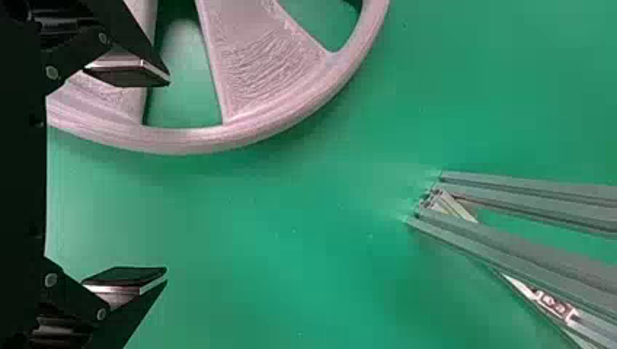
Q1. Which is further off, the spot at (345, 151) or the wheel at pixel (269, 124)?
A1. The spot at (345, 151)

Q2. I want to know how far the spot at (296, 189) is from the camera. (in cm) No need to be exact.
A2. 26 centimeters

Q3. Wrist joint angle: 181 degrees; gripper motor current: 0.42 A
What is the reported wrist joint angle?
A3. The reported wrist joint angle is 181 degrees.

Q4. Give an estimate of the distance between the spot at (371, 58) and the wheel at pixel (269, 124). (in cm) No need to be exact.
A4. 12 centimeters

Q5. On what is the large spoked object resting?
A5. A green surface

Q6. Compute the depth of the spot at (165, 58) in camera coordinates. (in cm) No need to be exact.
A6. 23 centimeters

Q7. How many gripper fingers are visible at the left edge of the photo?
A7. Two

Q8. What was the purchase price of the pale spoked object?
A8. The price cannot be determined from the photo.

